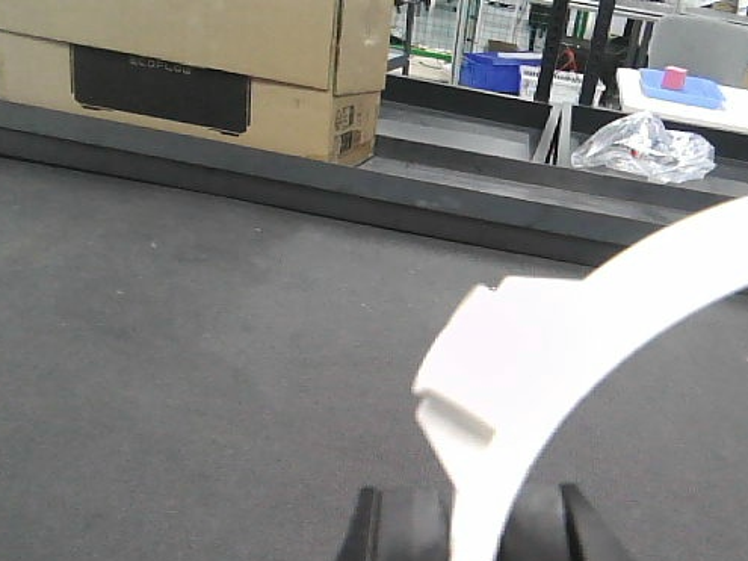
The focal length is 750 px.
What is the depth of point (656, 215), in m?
1.179
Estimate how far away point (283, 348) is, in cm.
74.0
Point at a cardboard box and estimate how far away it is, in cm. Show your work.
Position in the image: (50, 74)
Opposite edges: (176, 131), (187, 65)
Span in pixels = √((187 - 176)² + (131 - 65)²) = 67 px
Actual span ≈ 8.8 cm
Distance from the camera = focal length × actual span / span in pixels = 750 × 8.8 / 67 = 98.5 cm
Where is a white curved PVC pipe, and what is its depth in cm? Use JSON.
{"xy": [526, 347], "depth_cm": 10.8}
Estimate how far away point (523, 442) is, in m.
0.098
